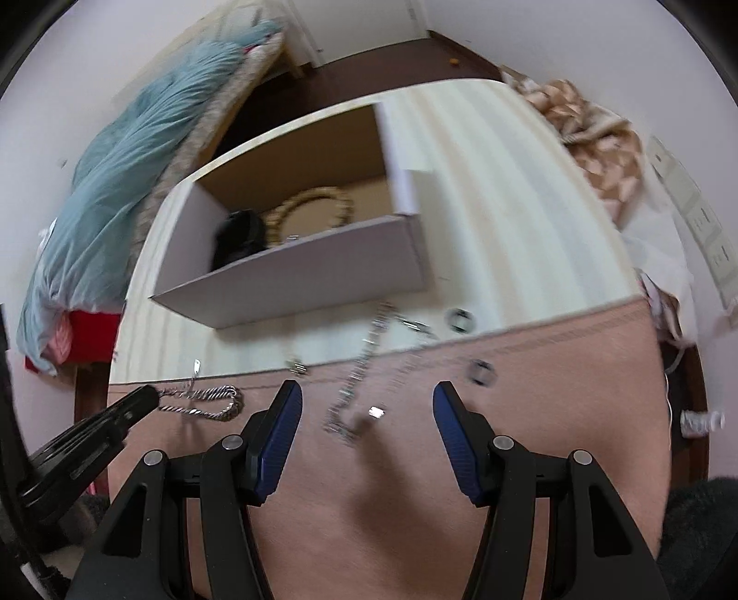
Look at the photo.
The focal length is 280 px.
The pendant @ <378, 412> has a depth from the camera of 0.16 meters.
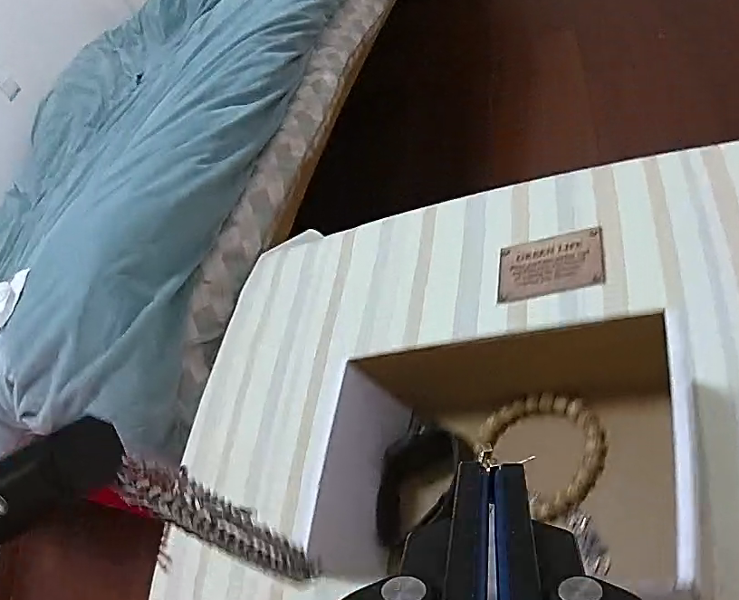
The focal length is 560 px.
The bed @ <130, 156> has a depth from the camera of 0.65 meters.
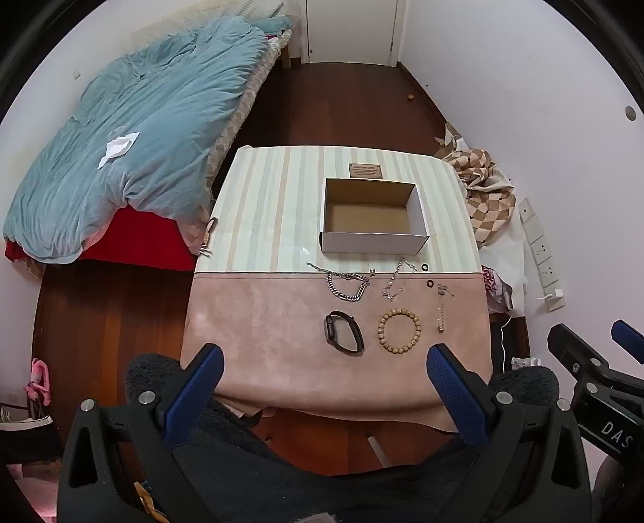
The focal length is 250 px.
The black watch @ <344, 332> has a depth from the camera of 0.39 meters.
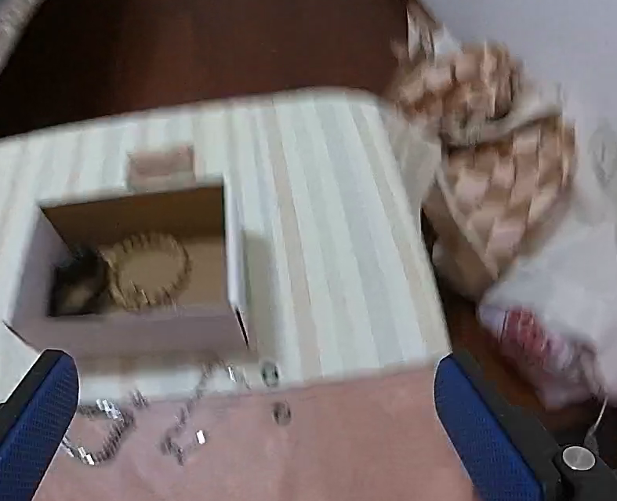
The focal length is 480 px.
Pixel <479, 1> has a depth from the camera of 1.03 meters.
